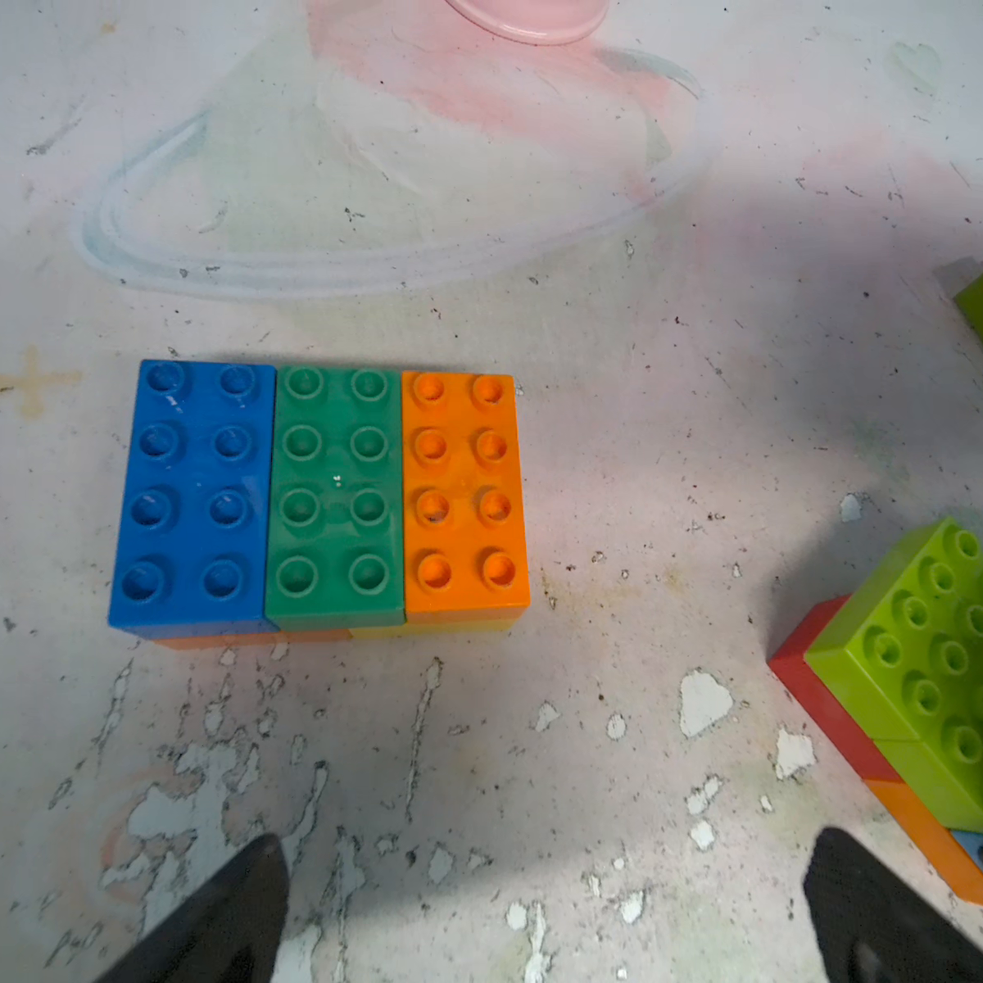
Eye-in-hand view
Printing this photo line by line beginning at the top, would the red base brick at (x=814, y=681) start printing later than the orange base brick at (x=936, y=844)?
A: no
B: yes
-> A
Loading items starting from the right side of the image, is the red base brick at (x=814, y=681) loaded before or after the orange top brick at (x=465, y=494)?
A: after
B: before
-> B
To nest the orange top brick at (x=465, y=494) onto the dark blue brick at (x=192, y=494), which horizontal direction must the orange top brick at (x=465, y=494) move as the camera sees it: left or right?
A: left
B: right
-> A
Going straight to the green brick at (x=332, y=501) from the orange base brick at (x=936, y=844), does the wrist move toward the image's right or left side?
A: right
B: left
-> B
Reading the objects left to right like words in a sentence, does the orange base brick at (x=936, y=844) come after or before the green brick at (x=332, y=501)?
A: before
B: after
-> B
